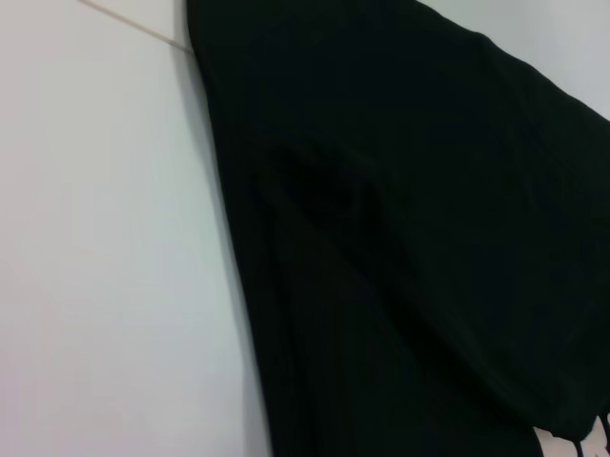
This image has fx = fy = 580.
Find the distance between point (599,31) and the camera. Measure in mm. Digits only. 796
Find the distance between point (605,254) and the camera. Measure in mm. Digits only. 450
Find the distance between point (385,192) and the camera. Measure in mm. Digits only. 312
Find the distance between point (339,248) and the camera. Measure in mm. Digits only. 279
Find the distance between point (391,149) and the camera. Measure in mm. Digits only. 352
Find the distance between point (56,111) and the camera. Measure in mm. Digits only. 226
